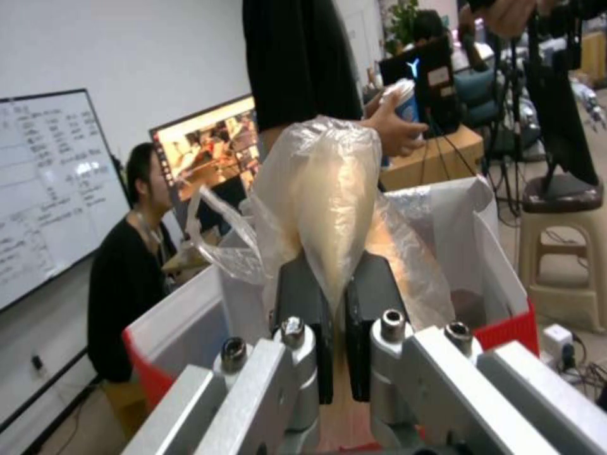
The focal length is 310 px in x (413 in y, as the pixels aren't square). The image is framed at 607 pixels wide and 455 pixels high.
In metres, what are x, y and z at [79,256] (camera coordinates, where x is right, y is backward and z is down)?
(-1.582, -2.185, 0.142)

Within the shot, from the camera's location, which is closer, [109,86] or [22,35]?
[22,35]

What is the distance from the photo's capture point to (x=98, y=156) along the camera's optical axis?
7.792 ft

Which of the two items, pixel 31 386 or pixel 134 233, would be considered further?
pixel 31 386

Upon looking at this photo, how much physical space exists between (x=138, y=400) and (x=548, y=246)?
228.5 cm

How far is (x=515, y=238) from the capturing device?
2069 mm

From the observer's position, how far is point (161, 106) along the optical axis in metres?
3.07

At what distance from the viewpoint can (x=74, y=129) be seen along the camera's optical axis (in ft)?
7.30

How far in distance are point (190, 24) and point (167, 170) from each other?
2.91 meters

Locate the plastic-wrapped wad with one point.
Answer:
[329, 196]

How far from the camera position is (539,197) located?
1.42 m

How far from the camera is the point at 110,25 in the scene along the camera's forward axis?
2.64 meters

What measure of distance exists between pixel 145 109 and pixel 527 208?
3013mm

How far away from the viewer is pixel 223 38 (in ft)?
13.61

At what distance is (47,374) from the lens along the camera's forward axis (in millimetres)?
2074

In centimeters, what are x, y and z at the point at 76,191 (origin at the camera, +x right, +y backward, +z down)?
(-161.5, -219.8, -20.5)

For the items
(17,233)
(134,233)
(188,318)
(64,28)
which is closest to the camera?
(188,318)

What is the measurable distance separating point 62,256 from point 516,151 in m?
3.19
